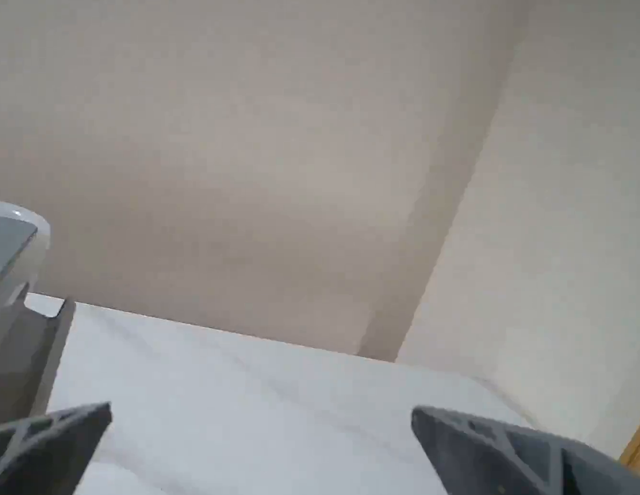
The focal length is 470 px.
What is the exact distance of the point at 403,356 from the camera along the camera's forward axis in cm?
118.3

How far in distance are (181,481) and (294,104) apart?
742 mm

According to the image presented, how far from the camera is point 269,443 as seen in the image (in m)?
0.515

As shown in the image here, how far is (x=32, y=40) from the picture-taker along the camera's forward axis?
76.6 centimetres

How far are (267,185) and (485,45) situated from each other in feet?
1.840

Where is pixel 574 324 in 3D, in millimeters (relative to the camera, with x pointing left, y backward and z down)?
(-429, -777, 125)

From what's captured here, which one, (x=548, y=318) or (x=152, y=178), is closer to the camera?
(x=548, y=318)

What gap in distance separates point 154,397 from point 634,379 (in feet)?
2.274

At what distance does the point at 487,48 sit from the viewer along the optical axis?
102.3cm

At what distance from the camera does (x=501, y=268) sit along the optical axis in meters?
0.959

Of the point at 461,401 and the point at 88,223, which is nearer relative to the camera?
the point at 461,401

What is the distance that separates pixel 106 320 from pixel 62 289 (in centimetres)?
34.2

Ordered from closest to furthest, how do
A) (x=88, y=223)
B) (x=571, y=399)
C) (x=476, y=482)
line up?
(x=476, y=482)
(x=571, y=399)
(x=88, y=223)

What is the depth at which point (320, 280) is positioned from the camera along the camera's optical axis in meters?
1.083

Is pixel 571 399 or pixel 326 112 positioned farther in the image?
pixel 326 112

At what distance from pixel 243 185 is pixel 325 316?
374mm

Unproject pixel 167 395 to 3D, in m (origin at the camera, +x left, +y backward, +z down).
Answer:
(0.182, -0.536, 0.179)

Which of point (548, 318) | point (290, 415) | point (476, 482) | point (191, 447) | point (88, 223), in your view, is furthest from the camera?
point (88, 223)

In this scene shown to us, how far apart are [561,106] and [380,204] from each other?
1.331 feet

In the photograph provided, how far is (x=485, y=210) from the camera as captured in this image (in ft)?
3.395

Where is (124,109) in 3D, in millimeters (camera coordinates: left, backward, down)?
(365, -851, -267)

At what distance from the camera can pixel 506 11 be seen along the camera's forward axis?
100.9 cm

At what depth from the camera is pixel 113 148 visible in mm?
865
